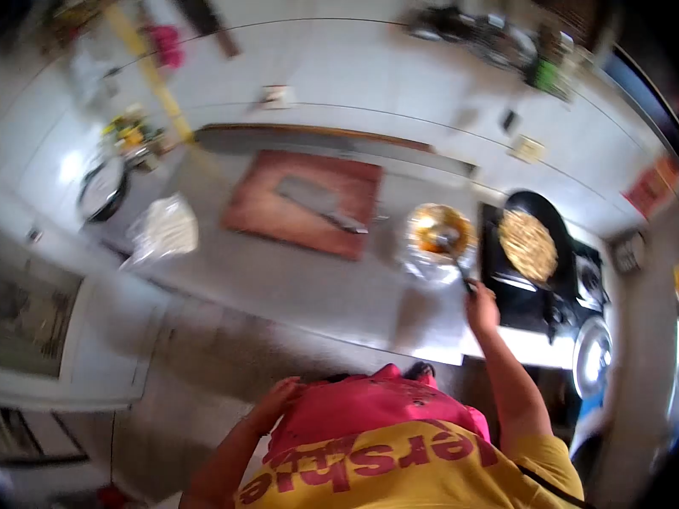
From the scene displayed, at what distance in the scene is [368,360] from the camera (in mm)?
1219

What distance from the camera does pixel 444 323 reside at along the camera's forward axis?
621 mm

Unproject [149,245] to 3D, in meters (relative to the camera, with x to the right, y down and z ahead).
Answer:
(-0.629, -0.033, 0.697)

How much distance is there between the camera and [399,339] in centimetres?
63.9

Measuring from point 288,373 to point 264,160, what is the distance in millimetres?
1056

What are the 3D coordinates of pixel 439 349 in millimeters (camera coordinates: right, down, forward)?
(264, 245, 612)

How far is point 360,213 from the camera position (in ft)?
2.240

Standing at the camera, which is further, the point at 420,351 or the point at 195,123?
the point at 195,123

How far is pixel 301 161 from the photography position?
2.626 feet

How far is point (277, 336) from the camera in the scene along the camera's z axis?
1.242 metres

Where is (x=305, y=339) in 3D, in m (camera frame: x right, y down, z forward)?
(-0.162, 0.419, 1.228)

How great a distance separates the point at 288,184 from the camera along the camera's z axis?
0.742 meters

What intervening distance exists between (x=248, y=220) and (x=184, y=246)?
8.74 inches

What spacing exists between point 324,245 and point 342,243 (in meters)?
0.048

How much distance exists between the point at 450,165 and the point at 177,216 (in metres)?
0.900

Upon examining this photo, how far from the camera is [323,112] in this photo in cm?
71.4

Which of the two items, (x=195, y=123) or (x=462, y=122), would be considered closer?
(x=462, y=122)

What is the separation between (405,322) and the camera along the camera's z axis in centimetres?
64.2

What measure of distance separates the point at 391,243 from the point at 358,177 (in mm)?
233

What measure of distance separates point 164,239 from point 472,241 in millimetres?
906
